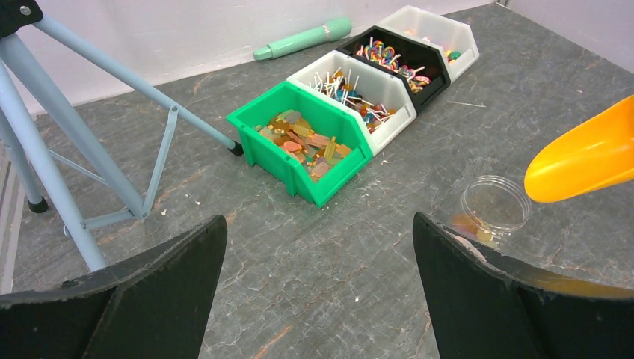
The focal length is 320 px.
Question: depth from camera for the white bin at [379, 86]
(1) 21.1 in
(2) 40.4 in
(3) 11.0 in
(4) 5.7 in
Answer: 1

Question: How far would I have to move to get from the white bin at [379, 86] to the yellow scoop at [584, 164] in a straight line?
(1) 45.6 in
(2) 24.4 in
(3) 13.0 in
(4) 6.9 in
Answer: 3

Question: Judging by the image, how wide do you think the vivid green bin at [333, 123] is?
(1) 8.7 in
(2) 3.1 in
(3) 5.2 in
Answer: 3

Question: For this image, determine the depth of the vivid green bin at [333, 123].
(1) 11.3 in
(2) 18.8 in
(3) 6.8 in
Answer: 2

